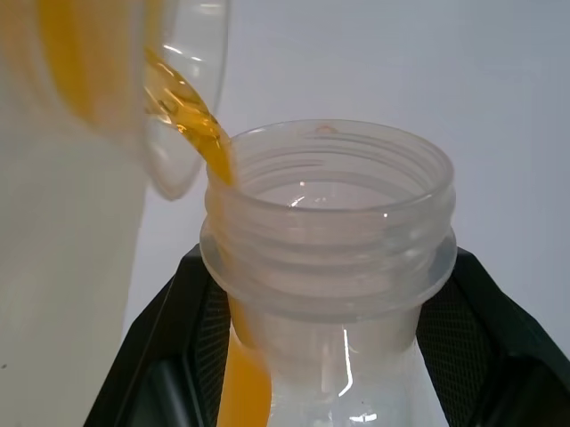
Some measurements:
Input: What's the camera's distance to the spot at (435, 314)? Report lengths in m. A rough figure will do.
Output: It's 0.08 meters away.
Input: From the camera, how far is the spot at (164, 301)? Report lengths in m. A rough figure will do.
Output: It's 0.07 meters away.
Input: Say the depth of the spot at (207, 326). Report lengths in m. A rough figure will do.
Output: Roughly 0.07 meters.
